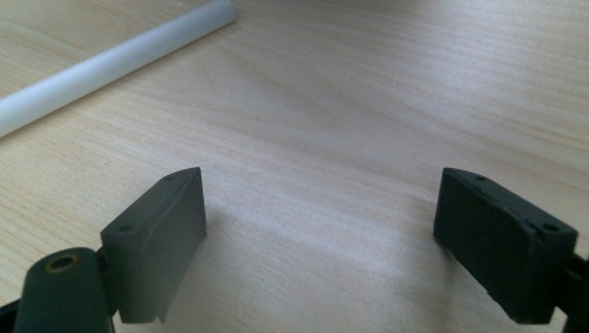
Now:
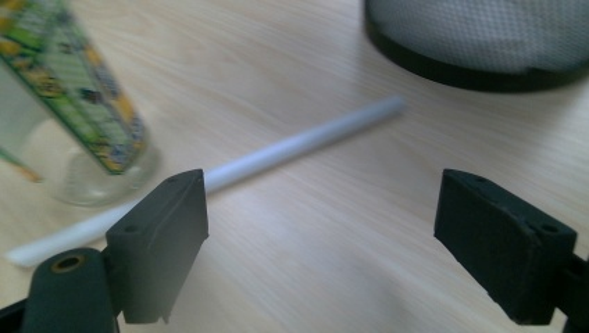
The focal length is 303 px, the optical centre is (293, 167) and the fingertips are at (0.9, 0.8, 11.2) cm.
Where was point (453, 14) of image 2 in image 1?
out of view
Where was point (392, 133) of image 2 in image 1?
[223, 44]
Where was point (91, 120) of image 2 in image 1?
out of view
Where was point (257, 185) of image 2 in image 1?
[40, 135]
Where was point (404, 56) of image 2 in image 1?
out of view
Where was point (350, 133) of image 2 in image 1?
[169, 50]
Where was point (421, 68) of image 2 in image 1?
out of view
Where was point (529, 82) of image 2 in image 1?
out of view
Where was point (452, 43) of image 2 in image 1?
out of view
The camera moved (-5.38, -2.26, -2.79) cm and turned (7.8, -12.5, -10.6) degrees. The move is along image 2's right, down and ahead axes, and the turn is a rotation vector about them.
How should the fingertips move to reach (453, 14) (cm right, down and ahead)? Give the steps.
In image 1: out of view, so can't triangulate
Estimated depth ≈ 18.1 cm
Right of the camera ≈ 9.7 cm
Down from the camera ≈ -9.3 cm
Offset = (right, down, depth) − fingertips = (9.7, -9.3, 18.1) − (0.9, 0.8, 11.2) = (8.8, -10.1, 6.9) cm
Would the fingertips close on that exact spot? no
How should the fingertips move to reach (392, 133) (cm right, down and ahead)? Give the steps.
In image 1: (223, 44)
Lens distortion: small
With the camera's turn undone = (223, 44) rotated by (-7.8, 12.5, 10.6) degrees = (310, 87)
Disparity in x = 310 − 392 = -82 px
Pixels from centre = 310 − 293 = 17 px
Depth = (focal length × move right − pixels from centre × move ahead) ÷ disparity = (303 × (-5.38) − 17 × (-2.79)) ÷ (-82) = (-1630.14 − (-47.43)) ÷ (-82) = -1582.71 ÷ (-82) = 19.3 cm
Right of the camera = (x − centre x) × depth ÷ focal length = (392 − 293) × 19.3 ÷ 303 = 6.3 cm
Down from the camera = (y − centre y) × depth ÷ focal length = (133 − 167) × 19.3 ÷ 303 = -2.2 cm
Offset = (right, down, depth) − fingertips = (6.3, -2.2, 19.3) − (0.9, 0.8, 11.2) = (5.4, -3.0, 8.1) cm
Would the fingertips close on that exact spot? no
